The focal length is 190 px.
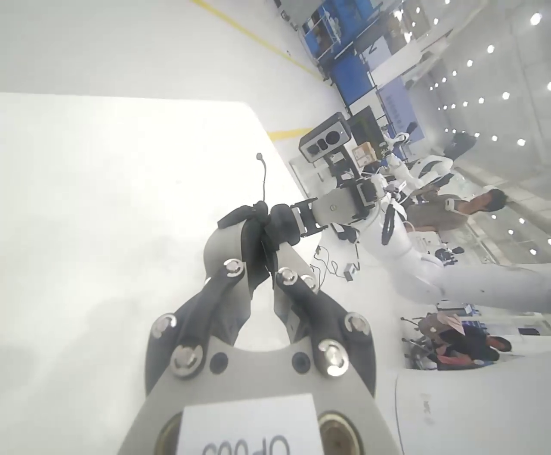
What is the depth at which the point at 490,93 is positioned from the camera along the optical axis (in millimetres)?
4365

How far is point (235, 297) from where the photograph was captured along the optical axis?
8.7cm

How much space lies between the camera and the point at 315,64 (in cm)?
504.5

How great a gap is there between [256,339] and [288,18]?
627.0cm

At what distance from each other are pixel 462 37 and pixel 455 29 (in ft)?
0.859

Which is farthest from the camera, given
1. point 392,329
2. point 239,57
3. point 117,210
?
point 392,329

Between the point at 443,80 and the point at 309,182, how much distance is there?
18.172 ft

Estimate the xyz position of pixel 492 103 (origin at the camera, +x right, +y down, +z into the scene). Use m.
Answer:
(5.181, -2.791, 4.367)

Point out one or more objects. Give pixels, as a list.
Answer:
- zip tie (264,181)

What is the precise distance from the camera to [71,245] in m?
0.255

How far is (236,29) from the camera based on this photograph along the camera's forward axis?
2.374m

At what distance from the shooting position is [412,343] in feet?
9.953

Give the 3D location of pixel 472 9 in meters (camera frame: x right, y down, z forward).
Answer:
(4.489, -4.674, 4.147)

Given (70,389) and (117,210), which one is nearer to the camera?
(70,389)

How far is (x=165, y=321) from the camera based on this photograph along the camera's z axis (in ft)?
0.235

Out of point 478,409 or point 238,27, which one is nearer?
point 478,409

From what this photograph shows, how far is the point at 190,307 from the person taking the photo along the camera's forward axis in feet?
0.251

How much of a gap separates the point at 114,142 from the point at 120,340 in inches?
12.53
